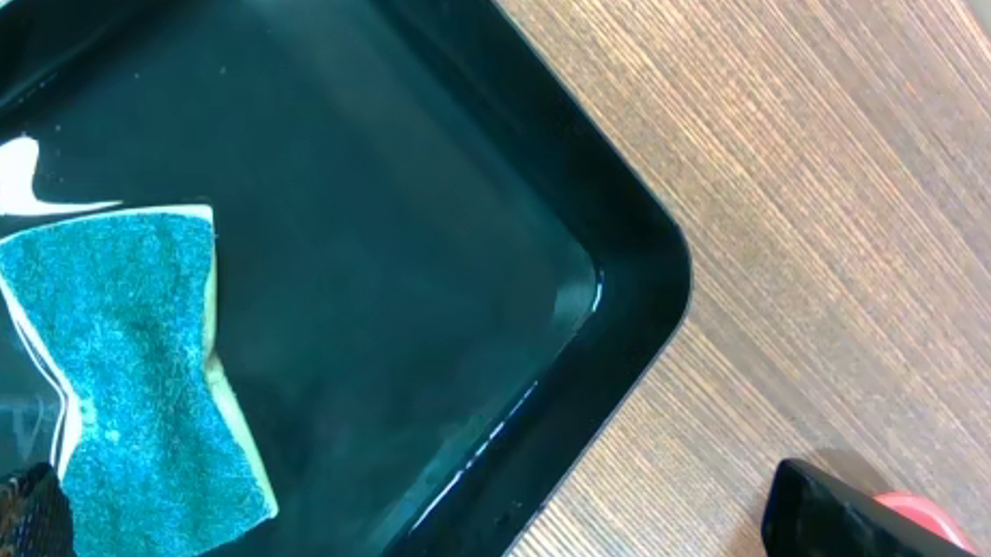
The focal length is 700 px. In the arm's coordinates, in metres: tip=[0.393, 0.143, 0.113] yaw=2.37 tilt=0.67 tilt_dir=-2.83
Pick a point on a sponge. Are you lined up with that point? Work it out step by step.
Sponge: pixel (138, 381)
Where the gripper would land, going straight down: (272, 413)
Error right in the picture ≈ -0.037 m
Error up in the picture ≈ 0.011 m
Picture right, in the arm's axes = (cos(yaw), sin(yaw)) = (cos(2.37), sin(2.37)) = (-0.717, 0.697)
Picture up, in the arm's axes = (-sin(yaw), cos(yaw)) = (-0.697, -0.717)
Move = error right × picture right + error up × picture up = -0.037 × (-0.717, 0.697) + 0.011 × (-0.697, -0.717) = (0.019, -0.034) m
Target = tip + move = (0.393, 0.143) + (0.019, -0.034) = (0.412, 0.109) m
Distance to move = √(0.019² + (-0.034)²) = 0.039 m
Lined up (within 0.02 m)? 0.039 ≥ 0.02, so no
